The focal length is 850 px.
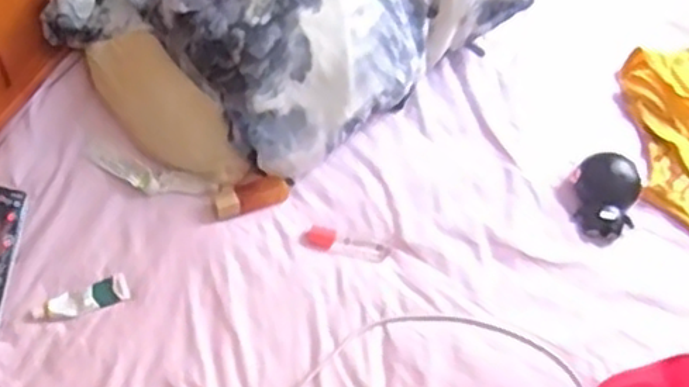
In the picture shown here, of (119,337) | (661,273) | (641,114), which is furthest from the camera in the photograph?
(641,114)

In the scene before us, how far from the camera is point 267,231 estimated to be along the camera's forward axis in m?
0.885

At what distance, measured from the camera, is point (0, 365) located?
781 millimetres

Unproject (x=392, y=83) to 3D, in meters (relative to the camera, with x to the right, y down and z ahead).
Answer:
(0.049, -0.118, 0.945)

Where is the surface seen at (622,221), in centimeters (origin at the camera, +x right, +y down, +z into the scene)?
(28.9, 3.1, 93.4)

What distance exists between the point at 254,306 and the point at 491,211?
0.911 feet

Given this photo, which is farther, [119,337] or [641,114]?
[641,114]

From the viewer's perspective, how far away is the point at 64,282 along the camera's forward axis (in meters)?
0.833

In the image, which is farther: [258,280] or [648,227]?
[648,227]

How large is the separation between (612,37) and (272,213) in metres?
0.481

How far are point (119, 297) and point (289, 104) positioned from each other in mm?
264

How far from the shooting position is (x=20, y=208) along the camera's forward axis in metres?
0.854

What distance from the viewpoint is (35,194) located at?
2.855 ft

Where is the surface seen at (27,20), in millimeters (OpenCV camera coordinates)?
(-332, -181, 871)

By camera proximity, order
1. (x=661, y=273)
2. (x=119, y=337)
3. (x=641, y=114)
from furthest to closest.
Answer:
(x=641, y=114) → (x=661, y=273) → (x=119, y=337)

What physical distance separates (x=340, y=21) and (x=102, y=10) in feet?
0.834

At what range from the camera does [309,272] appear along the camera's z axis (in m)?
0.868

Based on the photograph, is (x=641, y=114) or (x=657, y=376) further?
(x=641, y=114)

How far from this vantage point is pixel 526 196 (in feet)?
3.099

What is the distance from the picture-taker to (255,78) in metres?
0.865

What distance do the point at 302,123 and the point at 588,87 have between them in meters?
0.361

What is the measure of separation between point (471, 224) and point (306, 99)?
0.719ft

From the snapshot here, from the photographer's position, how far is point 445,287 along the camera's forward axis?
0.883 metres
